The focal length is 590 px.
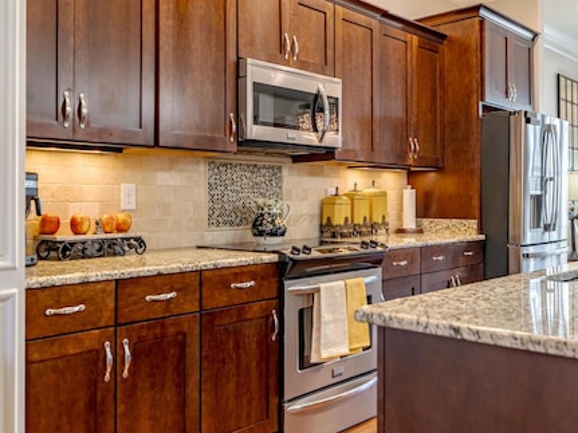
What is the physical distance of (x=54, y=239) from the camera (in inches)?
93.7

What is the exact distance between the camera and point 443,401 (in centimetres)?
117

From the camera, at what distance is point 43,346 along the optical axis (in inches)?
76.6

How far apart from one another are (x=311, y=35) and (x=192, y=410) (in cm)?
210

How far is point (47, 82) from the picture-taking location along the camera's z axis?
2257mm

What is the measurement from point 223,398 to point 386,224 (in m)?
2.02

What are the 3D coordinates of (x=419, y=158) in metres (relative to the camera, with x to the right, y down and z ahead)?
(0.92, -0.41, 4.18)

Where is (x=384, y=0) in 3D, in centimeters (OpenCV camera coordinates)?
(71, -161, 437)

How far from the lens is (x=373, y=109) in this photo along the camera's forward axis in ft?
12.5

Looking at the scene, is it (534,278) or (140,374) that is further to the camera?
(140,374)

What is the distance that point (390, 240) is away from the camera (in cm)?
370

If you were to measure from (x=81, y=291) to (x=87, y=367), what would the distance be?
0.27m

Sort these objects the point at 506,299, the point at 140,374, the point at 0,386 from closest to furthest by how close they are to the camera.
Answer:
the point at 506,299
the point at 0,386
the point at 140,374

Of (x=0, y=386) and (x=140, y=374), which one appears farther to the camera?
(x=140, y=374)

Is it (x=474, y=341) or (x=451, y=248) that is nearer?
(x=474, y=341)

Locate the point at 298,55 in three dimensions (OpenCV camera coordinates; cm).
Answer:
(5, -89, 326)

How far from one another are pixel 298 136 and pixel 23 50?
66.1 inches

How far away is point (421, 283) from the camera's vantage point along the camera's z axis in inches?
144

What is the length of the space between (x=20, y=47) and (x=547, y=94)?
19.9 feet

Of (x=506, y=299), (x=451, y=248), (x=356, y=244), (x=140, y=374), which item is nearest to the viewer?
(x=506, y=299)

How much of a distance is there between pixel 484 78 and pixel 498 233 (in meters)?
1.11

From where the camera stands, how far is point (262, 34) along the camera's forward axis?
305cm

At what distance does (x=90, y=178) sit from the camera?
271cm
